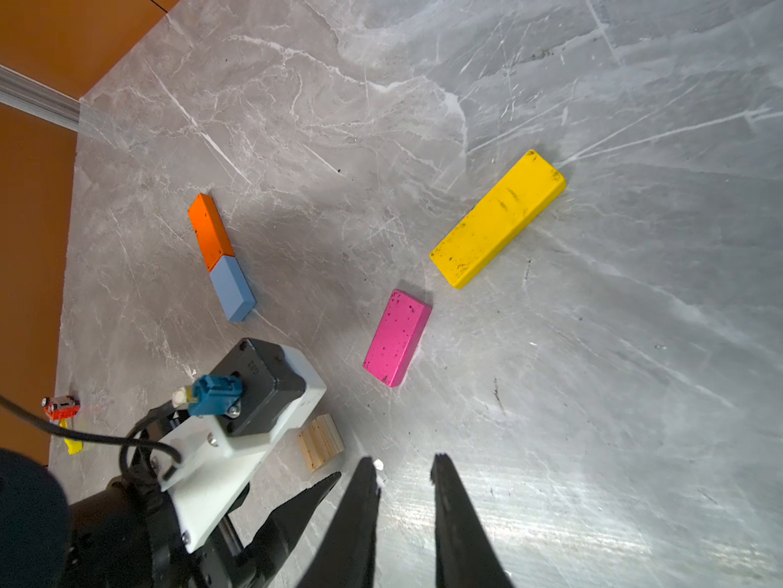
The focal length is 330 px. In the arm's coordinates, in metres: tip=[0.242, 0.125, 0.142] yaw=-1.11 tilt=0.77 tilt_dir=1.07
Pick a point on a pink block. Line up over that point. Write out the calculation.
Pink block: at (407, 313)
Going straight down, the gripper lands at: (507, 401)
Gap right in the picture ≈ -0.064 m
Gap up in the picture ≈ 0.053 m
Picture right, in the arm's axes = (cos(yaw), sin(yaw)) = (cos(-1.11), sin(-1.11)) = (0.445, -0.896)
Picture up, in the arm's axes = (-sin(yaw), cos(yaw)) = (0.896, 0.445)
Move = gap right × picture right + gap up × picture up = -0.064 × (0.445, -0.896) + 0.053 × (0.896, 0.445) = (0.019, 0.081) m
New position = tip + move = (0.242, 0.125) + (0.019, 0.081) = (0.261, 0.206) m
Distance to move = √(0.019² + 0.081²) = 0.083 m
Already lined up (within 0.02 m)? 0.083 ≥ 0.02, so no
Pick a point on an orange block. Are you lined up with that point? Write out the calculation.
Orange block: at (205, 217)
Going straight down, the gripper lands at: (507, 401)
Gap right in the picture ≈ -0.317 m
Gap up in the picture ≈ 0.160 m
Picture right, in the arm's axes = (cos(yaw), sin(yaw)) = (cos(-1.11), sin(-1.11)) = (0.445, -0.896)
Picture up, in the arm's axes = (-sin(yaw), cos(yaw)) = (0.896, 0.445)
Move = gap right × picture right + gap up × picture up = -0.317 × (0.445, -0.896) + 0.160 × (0.896, 0.445) = (0.002, 0.355) m
New position = tip + move = (0.242, 0.125) + (0.002, 0.355) = (0.244, 0.480) m
Distance to move = √(0.002² + 0.355²) = 0.355 m
Lined up (within 0.02 m)? 0.355 ≥ 0.02, so no
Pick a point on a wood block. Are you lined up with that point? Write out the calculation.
Wood block: at (319, 439)
Going straight down, the gripper lands at: (507, 401)
Gap right in the picture ≈ -0.143 m
Gap up in the picture ≈ -0.037 m
Picture right, in the arm's axes = (cos(yaw), sin(yaw)) = (cos(-1.11), sin(-1.11)) = (0.445, -0.896)
Picture up, in the arm's axes = (-sin(yaw), cos(yaw)) = (0.896, 0.445)
Move = gap right × picture right + gap up × picture up = -0.143 × (0.445, -0.896) + (-0.037) × (0.896, 0.445) = (-0.097, 0.112) m
New position = tip + move = (0.242, 0.125) + (-0.097, 0.112) = (0.145, 0.237) m
Distance to move = √((-0.097)² + 0.112²) = 0.148 m
Lined up (within 0.02 m)? 0.148 ≥ 0.02, so no
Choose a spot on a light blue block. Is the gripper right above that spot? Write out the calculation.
Light blue block: at (237, 301)
Going straight down, the gripper lands at: (507, 401)
Gap right in the picture ≈ -0.252 m
Gap up in the picture ≈ 0.069 m
Picture right, in the arm's axes = (cos(yaw), sin(yaw)) = (cos(-1.11), sin(-1.11)) = (0.445, -0.896)
Picture up, in the arm's axes = (-sin(yaw), cos(yaw)) = (0.896, 0.445)
Move = gap right × picture right + gap up × picture up = -0.252 × (0.445, -0.896) + 0.069 × (0.896, 0.445) = (-0.050, 0.256) m
New position = tip + move = (0.242, 0.125) + (-0.050, 0.256) = (0.192, 0.381) m
Distance to move = √((-0.050)² + 0.256²) = 0.261 m
Lined up (within 0.02 m)? 0.261 ≥ 0.02, so no
